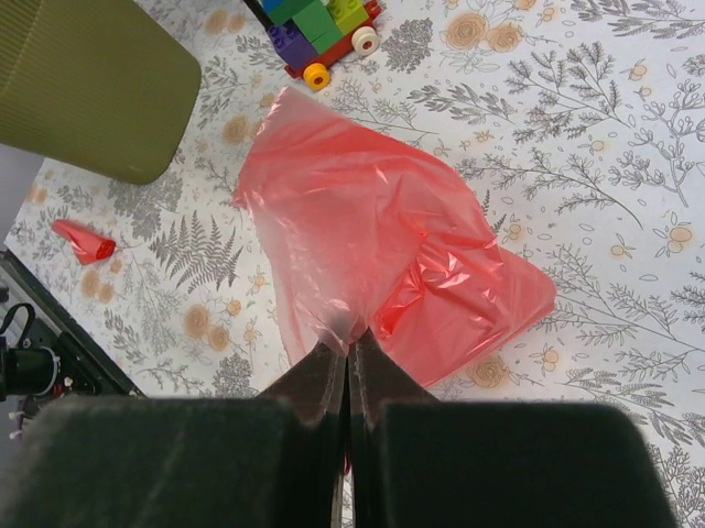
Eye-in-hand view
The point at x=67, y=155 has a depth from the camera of 49.0 centimetres.
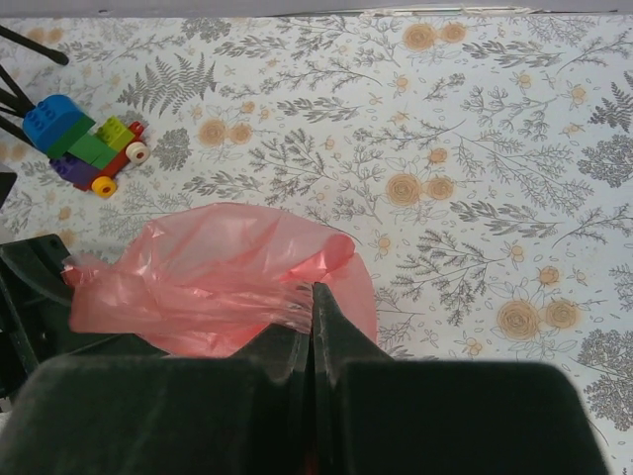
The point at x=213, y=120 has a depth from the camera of 52.0 centimetres.
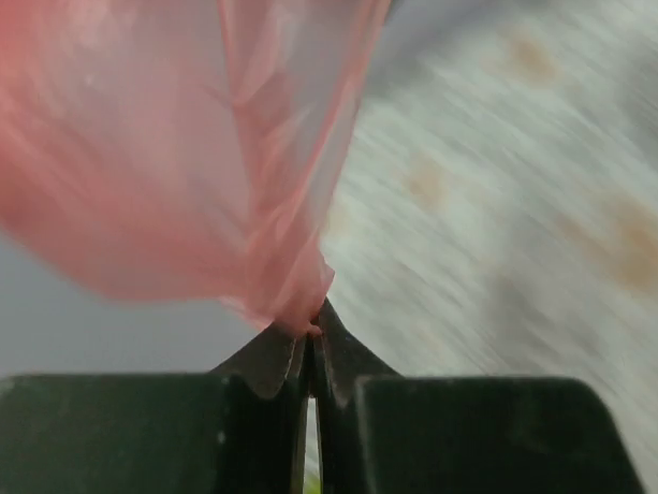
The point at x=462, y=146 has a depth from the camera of 51.0 centimetres.
